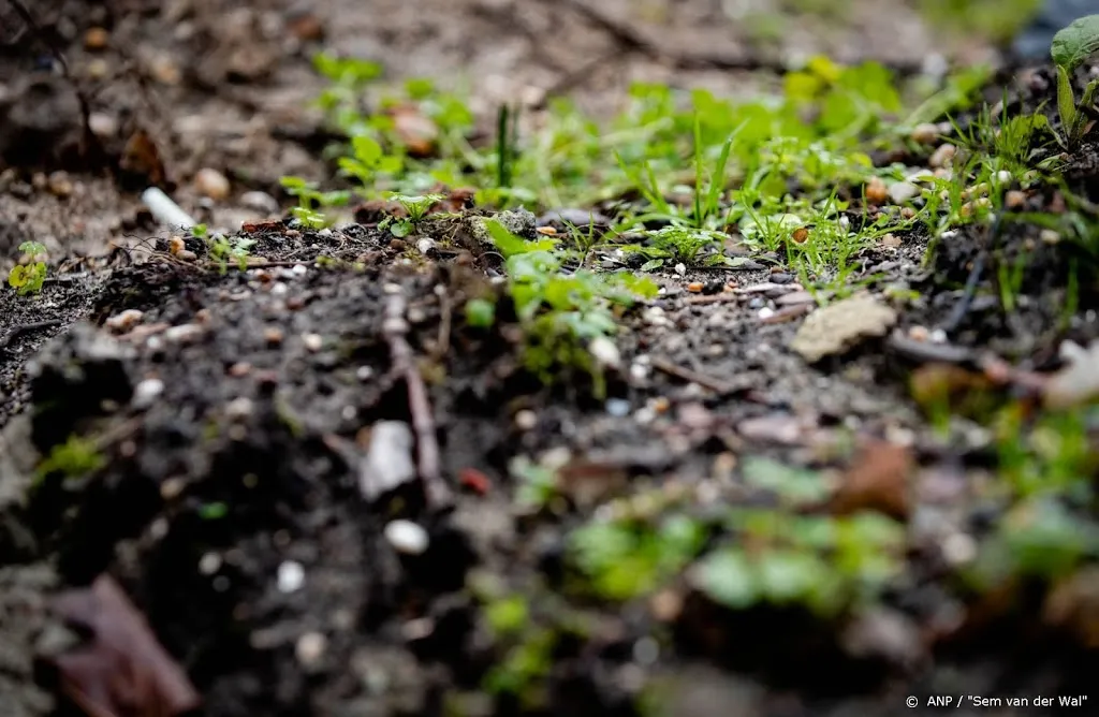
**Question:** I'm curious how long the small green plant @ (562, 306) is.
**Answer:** 0.065 m

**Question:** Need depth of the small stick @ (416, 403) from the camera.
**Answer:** 0.389 m

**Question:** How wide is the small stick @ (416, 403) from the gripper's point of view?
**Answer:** 0.005 m

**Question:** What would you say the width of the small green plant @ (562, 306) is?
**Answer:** 0.041 m

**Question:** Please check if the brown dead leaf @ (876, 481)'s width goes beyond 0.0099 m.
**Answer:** yes

